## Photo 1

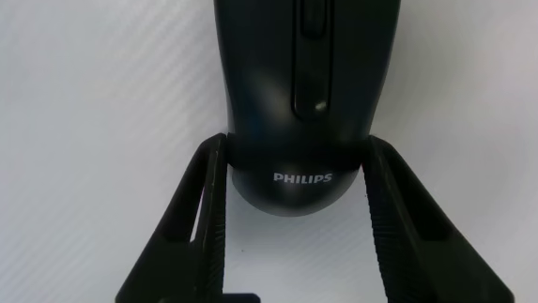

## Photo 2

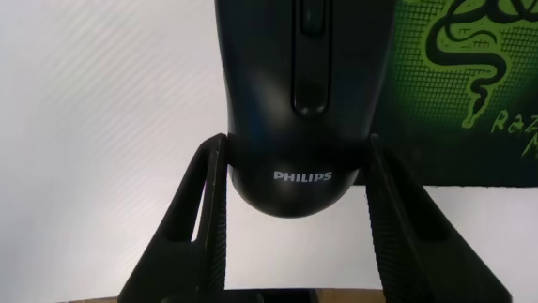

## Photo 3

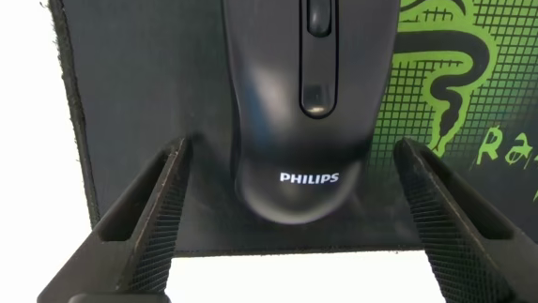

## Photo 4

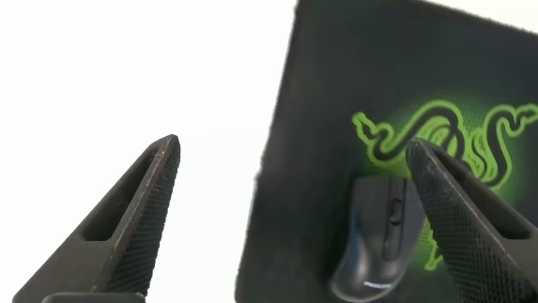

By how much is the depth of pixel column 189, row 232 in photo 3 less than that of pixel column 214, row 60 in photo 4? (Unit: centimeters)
4.6 cm
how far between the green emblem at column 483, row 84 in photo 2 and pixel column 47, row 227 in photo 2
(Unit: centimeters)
around 34.5 cm
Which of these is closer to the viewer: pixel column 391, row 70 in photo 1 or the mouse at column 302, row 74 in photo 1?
the mouse at column 302, row 74 in photo 1
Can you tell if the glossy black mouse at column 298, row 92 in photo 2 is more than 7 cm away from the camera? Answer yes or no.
yes
